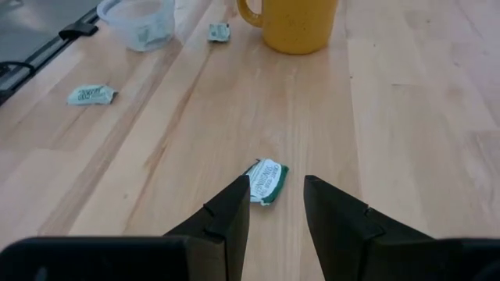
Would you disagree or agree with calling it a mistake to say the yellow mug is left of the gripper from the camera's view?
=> Agree.
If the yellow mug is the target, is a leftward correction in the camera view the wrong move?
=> Yes.
